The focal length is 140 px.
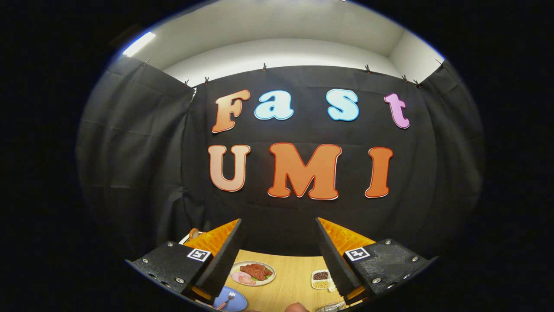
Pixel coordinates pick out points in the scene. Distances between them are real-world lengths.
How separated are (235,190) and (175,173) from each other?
0.530 meters

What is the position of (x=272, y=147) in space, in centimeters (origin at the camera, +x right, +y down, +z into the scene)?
(-4.5, -8.7, 73.3)

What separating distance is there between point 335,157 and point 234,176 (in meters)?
0.555

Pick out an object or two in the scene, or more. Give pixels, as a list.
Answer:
- round blue plate [237, 302]
- light wooden table [294, 277]
- green leaf [261, 278]

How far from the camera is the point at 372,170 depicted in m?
0.604

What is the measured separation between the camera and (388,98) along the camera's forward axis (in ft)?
1.942

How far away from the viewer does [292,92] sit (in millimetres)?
742

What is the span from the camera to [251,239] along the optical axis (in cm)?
72.1

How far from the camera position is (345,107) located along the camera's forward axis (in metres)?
0.661

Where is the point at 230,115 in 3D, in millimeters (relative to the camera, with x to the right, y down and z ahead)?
(-322, -343, 836)

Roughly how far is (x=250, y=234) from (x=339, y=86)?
1.131 meters

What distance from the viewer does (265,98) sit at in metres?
0.779

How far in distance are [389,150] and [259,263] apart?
886mm

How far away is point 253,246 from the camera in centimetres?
71.3

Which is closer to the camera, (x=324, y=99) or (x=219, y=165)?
(x=324, y=99)

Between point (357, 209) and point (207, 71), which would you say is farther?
point (207, 71)

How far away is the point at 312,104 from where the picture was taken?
70.7 cm

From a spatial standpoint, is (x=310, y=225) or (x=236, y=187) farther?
(x=236, y=187)
